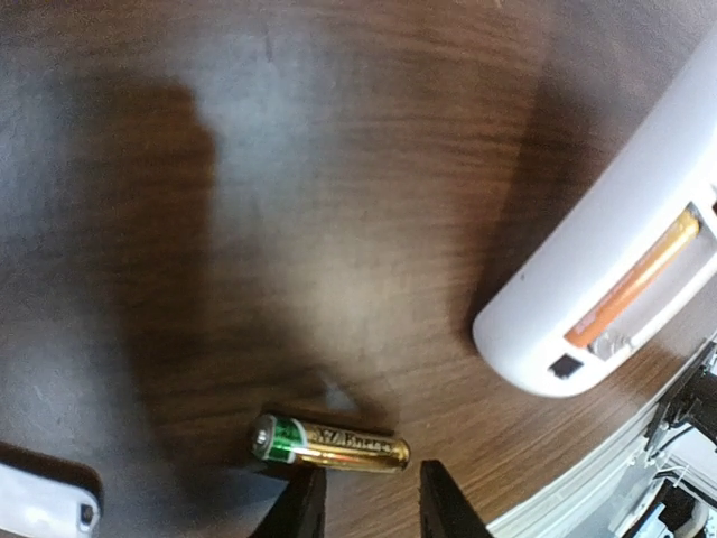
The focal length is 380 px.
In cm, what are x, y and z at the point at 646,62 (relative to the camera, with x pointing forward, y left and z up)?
(11.1, -11.8, 9.2)

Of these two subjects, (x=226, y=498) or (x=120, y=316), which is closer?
(x=120, y=316)

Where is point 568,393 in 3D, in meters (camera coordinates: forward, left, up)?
(0.096, -0.058, -0.033)

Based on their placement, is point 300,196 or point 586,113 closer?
point 300,196

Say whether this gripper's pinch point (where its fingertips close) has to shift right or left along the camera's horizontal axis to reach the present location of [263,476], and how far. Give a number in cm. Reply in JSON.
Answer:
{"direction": "left", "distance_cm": 2.8}

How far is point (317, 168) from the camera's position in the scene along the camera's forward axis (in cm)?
7.0

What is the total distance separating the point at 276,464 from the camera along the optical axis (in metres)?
0.087

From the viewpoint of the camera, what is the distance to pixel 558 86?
91 millimetres

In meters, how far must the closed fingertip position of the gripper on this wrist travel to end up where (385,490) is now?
0.024

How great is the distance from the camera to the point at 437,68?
0.241 ft

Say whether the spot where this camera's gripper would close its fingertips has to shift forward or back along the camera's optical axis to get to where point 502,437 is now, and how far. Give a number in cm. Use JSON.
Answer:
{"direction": "forward", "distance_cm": 4.0}

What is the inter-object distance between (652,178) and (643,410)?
0.914ft

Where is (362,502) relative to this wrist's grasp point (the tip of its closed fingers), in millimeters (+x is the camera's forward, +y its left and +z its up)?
(15, 3, -19)

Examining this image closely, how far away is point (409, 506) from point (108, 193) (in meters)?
0.133

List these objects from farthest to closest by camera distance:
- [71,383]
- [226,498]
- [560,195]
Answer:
[560,195]
[226,498]
[71,383]

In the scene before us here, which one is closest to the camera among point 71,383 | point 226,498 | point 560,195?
point 71,383

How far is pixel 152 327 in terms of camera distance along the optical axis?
2.53 inches

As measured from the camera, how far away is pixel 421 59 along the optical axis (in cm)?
7.1

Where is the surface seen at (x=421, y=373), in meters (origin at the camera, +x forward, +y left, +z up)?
(0.100, -0.015, -0.025)

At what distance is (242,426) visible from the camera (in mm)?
80

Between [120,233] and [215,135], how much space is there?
0.024m

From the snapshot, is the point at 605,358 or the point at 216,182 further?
the point at 605,358

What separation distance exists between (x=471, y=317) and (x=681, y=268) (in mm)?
59

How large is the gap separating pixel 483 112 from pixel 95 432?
0.116 m

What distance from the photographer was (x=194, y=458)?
0.077 m

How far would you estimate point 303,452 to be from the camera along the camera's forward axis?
7.9cm
